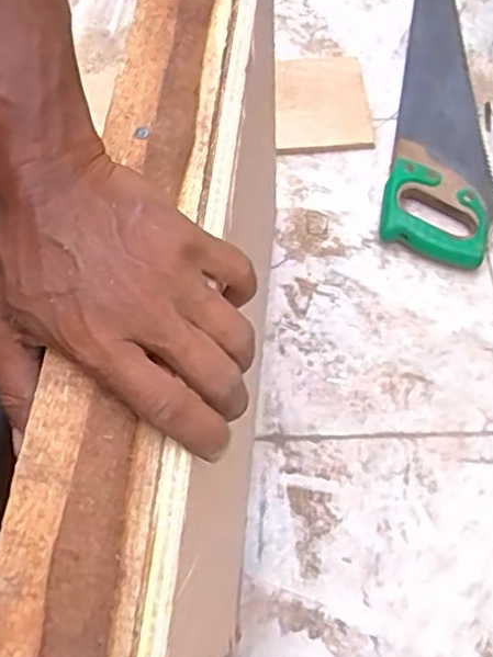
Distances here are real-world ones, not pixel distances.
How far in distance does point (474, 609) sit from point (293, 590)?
0.158 m

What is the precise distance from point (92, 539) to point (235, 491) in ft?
1.094

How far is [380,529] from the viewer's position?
66.6cm

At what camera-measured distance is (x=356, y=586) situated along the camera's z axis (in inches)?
25.56

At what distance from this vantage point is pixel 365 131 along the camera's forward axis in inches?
32.85

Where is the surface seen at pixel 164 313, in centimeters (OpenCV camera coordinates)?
(-3.4, -0.8, 27.8)

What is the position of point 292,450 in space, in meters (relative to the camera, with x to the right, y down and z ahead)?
(0.045, 0.115, 0.695)

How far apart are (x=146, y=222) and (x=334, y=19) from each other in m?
0.787

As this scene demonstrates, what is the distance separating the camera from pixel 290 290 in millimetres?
759

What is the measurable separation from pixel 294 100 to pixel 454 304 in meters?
0.327

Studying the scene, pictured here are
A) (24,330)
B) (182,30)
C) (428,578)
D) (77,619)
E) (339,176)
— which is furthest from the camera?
(339,176)

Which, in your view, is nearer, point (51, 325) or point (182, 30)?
point (51, 325)

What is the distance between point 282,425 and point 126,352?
1.474 ft

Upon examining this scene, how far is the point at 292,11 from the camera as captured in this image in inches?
36.29

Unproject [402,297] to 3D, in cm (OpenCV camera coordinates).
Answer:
(17.3, -3.8, 75.6)

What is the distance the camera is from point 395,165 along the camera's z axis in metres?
0.787

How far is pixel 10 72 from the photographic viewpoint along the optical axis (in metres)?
0.271

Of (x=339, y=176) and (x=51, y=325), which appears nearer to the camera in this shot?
(x=51, y=325)

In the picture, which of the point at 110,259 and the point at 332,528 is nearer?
the point at 110,259

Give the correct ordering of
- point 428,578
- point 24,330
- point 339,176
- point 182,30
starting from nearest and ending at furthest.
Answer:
1. point 24,330
2. point 182,30
3. point 428,578
4. point 339,176

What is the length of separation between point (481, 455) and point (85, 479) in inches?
19.99

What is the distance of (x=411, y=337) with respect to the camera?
0.738 meters

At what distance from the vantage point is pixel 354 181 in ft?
2.680
